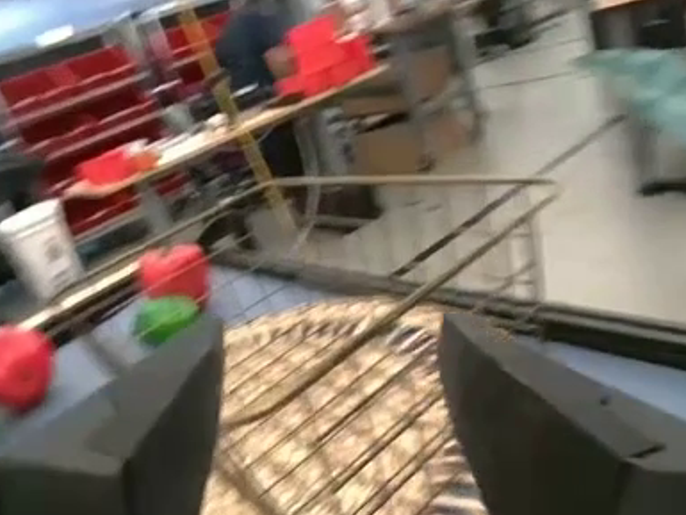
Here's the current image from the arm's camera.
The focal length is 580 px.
Depth of pixel [604, 216] minus depth of pixel [424, 423]?
(A) 6.46 metres
(B) 2.10 metres
(C) 3.68 metres
(D) 11.32 metres

B

Give the depth of pixel [111, 173] relative to the camera.
(A) 2.38 metres
(B) 1.30 metres

A

Let me check the distance from pixel [599, 314] to pixel [109, 70].
(A) 8.26 metres
(B) 16.72 metres
(C) 4.08 metres

C

Give me the depth of pixel [369, 300].
(A) 0.35 metres
(B) 0.52 metres

B

Is pixel [109, 70] or is pixel [599, 314] the farther one from the camera?
(A) pixel [599, 314]
(B) pixel [109, 70]

B

From pixel [111, 173], how far is pixel [604, 216]?
(A) 4.37 metres
(B) 2.06 metres

B

Estimate the true distance between pixel [369, 300] and pixel [309, 154].
(A) 1.97 metres
(B) 0.89 metres
(C) 1.33 metres
(D) 2.93 metres

D

what is distance of pixel [309, 154] to the camera
(A) 6.55 metres
(B) 3.36 metres
(C) 24.80 metres
(D) 12.74 metres

B

